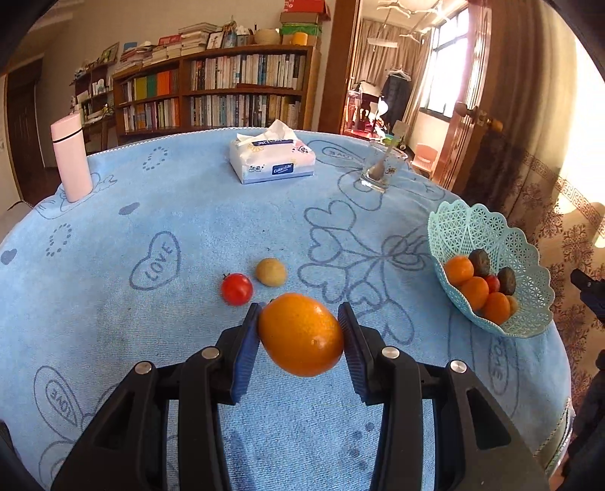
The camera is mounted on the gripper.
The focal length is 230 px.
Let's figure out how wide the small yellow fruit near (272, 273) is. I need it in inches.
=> 1.1 in
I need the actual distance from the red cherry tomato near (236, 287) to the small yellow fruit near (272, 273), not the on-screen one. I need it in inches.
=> 1.4 in
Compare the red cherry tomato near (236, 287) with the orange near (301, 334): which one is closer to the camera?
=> the orange
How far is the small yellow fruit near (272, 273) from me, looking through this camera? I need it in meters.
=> 0.203 m
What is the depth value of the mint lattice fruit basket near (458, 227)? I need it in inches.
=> 10.9 in
